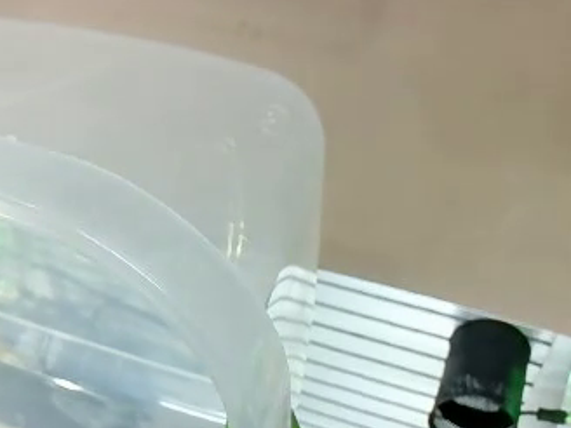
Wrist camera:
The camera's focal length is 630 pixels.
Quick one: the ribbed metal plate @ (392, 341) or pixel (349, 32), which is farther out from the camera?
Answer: The ribbed metal plate @ (392, 341)
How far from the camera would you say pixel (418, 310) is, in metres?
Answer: Around 0.584 metres
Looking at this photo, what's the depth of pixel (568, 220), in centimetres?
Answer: Around 32.1 centimetres
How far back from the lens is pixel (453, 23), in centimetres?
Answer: Around 28.6 centimetres
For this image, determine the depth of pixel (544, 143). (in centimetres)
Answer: Around 30.2 centimetres
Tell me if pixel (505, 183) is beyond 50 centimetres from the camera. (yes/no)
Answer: No
